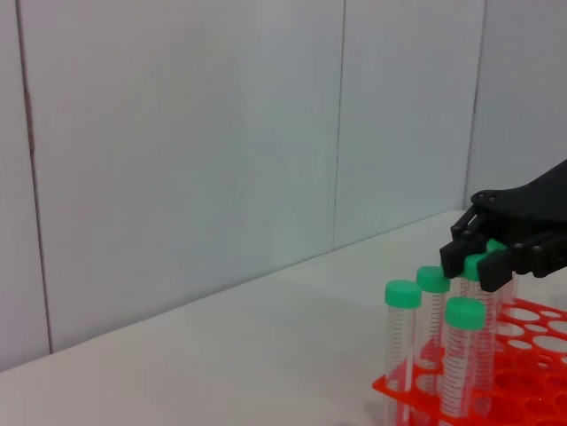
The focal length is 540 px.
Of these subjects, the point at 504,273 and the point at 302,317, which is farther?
the point at 302,317

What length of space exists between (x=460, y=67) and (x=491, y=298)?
26.06 inches

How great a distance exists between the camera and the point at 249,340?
0.50 meters

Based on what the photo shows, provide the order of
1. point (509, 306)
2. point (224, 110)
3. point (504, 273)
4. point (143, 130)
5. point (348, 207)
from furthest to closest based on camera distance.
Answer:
point (348, 207)
point (224, 110)
point (143, 130)
point (509, 306)
point (504, 273)

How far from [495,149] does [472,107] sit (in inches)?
3.29

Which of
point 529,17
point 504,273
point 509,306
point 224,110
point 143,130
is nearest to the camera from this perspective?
point 504,273

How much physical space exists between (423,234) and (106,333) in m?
0.51

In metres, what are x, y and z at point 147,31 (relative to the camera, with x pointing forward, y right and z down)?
(0.487, -0.116, -0.165)

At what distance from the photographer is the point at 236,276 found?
24.89 inches

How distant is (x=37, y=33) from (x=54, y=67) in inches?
1.10

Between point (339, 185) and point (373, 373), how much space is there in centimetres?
32.9

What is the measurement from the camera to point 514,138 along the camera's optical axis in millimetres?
931

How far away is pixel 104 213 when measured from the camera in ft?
1.63

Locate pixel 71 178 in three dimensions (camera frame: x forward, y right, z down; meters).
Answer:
(0.467, -0.177, -0.031)

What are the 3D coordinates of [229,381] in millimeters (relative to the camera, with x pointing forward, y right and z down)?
(439, -39, 134)

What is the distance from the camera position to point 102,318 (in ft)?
1.70

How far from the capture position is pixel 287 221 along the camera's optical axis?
673mm

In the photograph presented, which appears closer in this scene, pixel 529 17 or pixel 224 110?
pixel 224 110

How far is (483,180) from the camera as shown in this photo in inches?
38.55

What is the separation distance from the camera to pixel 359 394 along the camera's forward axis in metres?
0.42

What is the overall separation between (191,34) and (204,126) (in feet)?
0.29

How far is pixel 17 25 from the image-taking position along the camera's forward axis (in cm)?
41.2

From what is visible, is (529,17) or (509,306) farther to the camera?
(529,17)
